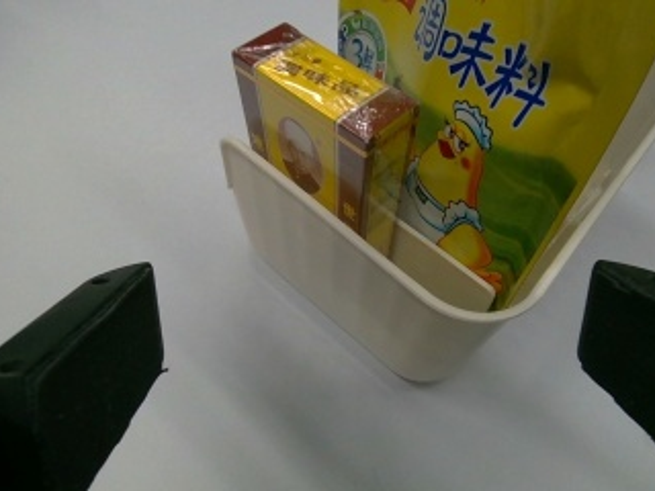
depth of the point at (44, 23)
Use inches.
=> 14.4
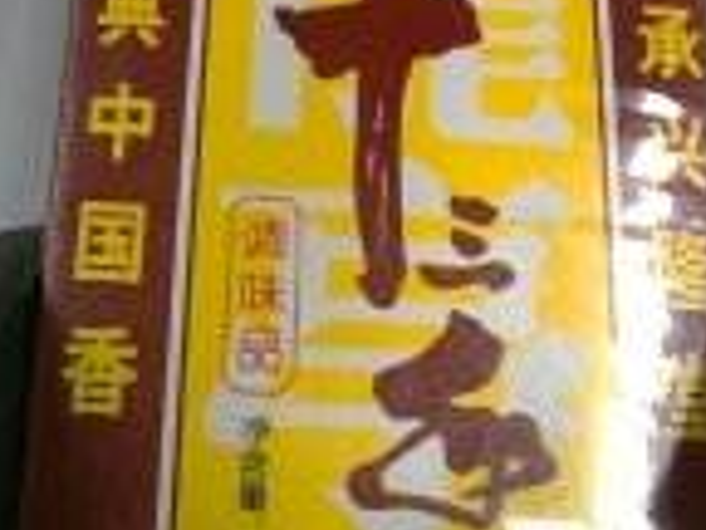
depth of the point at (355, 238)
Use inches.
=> 3.2
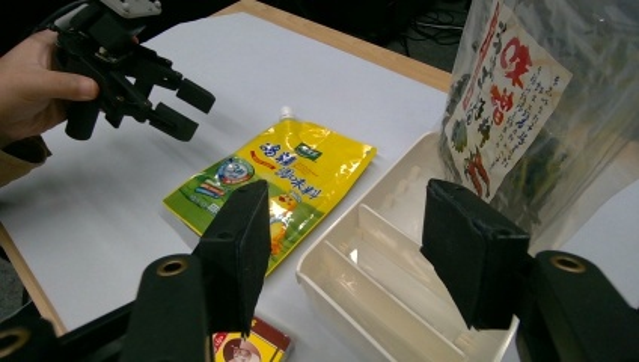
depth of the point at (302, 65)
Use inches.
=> 20.7
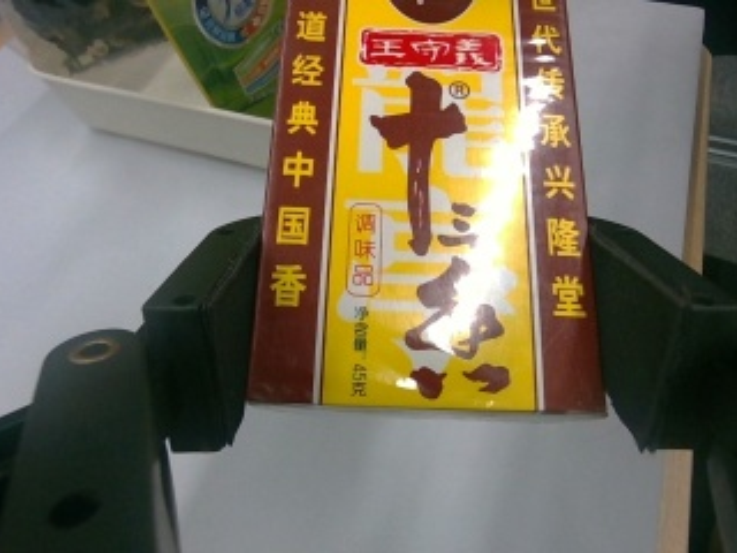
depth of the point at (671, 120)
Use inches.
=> 11.1
